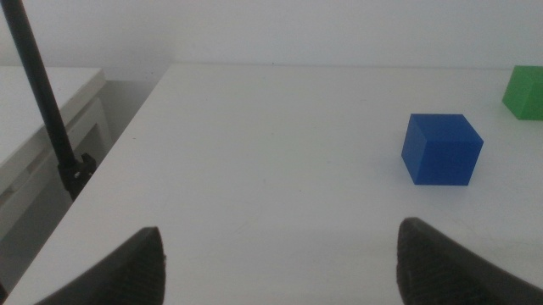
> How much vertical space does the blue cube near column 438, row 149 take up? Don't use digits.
Five centimetres.
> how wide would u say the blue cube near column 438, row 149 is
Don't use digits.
Seven centimetres.
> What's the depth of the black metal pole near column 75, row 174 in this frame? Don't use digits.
Forty-six centimetres.
